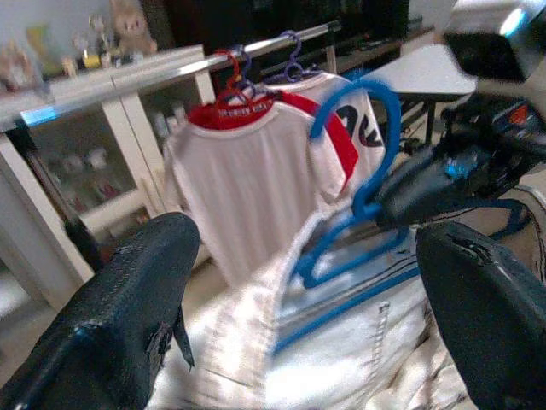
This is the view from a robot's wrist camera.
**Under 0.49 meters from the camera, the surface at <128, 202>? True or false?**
false

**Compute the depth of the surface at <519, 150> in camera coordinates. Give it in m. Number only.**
0.189

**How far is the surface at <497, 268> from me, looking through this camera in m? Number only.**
0.071

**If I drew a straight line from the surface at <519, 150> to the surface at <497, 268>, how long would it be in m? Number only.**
0.154

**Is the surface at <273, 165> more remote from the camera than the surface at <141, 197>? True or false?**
false

